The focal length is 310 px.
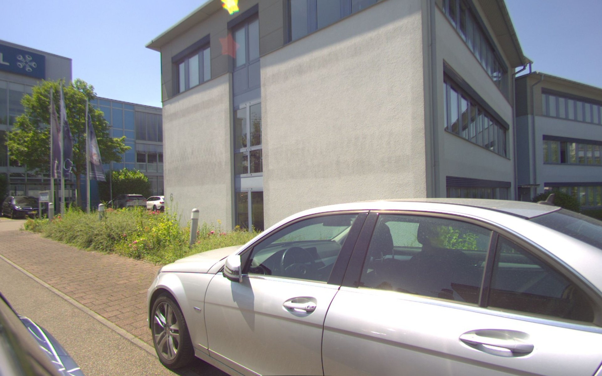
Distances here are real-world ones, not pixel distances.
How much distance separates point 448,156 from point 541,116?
1817 cm

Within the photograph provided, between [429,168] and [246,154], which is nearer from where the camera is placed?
[429,168]

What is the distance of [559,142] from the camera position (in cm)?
2230

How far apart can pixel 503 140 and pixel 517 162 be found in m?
3.58

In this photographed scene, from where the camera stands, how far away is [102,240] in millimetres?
8253

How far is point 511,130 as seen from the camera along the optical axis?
18335 millimetres

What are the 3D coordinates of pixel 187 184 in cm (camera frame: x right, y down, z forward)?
(-512, -12, 1465)

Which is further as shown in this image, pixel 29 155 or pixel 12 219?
pixel 29 155

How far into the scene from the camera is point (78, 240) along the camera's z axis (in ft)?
30.7

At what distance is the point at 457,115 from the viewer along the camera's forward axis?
33.9ft

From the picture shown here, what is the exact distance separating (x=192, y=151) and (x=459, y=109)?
10934 millimetres

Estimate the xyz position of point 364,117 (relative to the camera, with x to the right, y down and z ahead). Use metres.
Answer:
(1.84, -1.84, 8.46)

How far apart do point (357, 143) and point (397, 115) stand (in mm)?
1292

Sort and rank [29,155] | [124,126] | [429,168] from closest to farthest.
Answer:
[429,168] → [29,155] → [124,126]

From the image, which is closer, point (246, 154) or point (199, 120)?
point (246, 154)

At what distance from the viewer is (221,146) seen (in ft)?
41.8

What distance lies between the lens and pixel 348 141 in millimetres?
8816

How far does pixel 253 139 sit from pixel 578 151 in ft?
82.1

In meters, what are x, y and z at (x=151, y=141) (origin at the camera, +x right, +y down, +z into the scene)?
(-17.17, -5.18, 37.01)

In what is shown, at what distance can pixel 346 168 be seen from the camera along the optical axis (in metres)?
8.84

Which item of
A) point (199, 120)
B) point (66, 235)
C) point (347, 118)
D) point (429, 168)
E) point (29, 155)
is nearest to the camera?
point (429, 168)

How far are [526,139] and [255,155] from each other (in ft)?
61.7

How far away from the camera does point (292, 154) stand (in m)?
10.2
